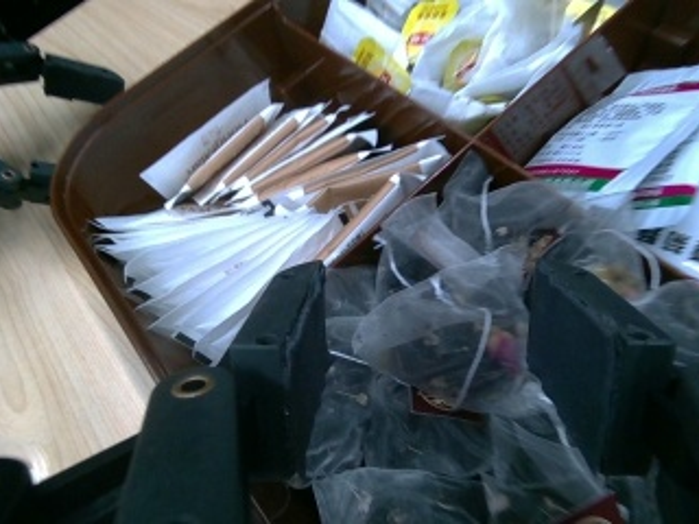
Please identify which of the point at (27, 322) and the point at (346, 188) is nearest the camera.
Answer: point at (346, 188)
Please identify which of the point at (549, 437) and the point at (309, 160) is nearest the camera.
Answer: point at (549, 437)
Please identify which of the point at (678, 387) and the point at (413, 300) is nearest the camera.
Answer: point at (678, 387)
If I drew a straight line from the point at (27, 322) to the point at (678, 387), how long would it be? Report lengths in inches.
Answer: 10.8
How far apart are the point at (549, 437) and the point at (520, 271) in real space, point to point? Report lengths in inches.
Answer: 1.9
camera to the point at (520, 271) distance pls
Report lengths in inches.
Answer: 5.5
How much is the distance from the point at (413, 300) to the point at (346, 188)? Report lengths in inches.
Answer: 1.9
